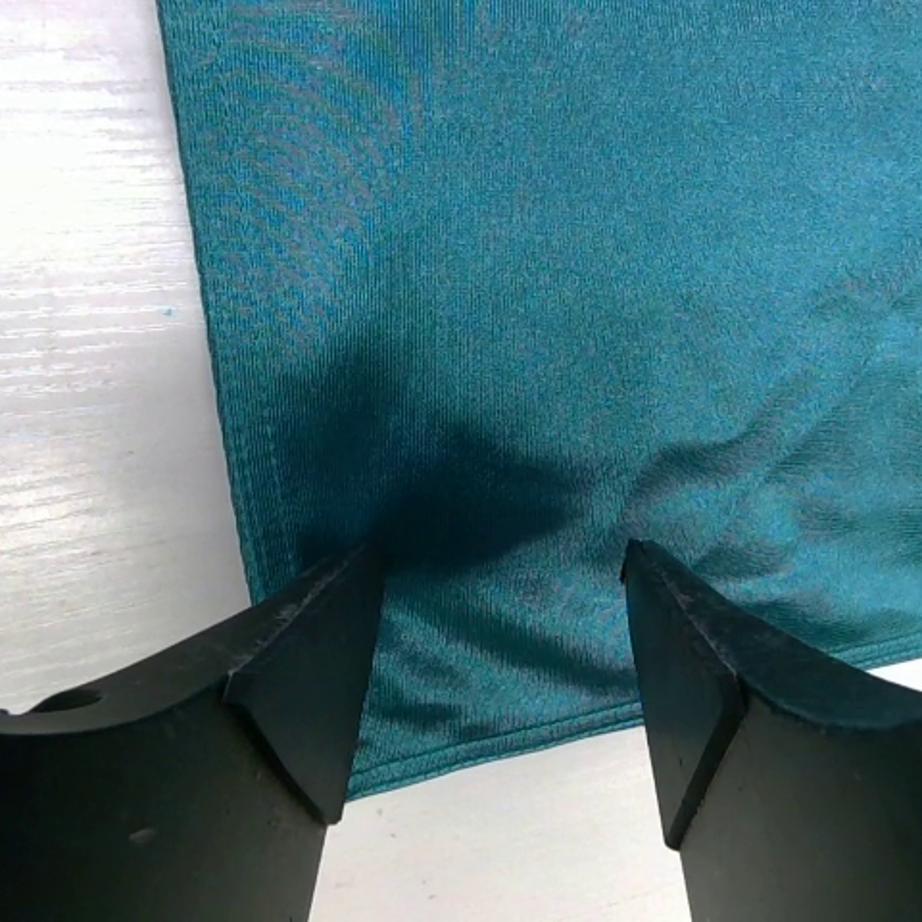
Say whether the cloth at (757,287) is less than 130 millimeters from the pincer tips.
yes
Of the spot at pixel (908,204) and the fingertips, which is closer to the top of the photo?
the spot at pixel (908,204)
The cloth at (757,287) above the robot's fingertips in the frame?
yes
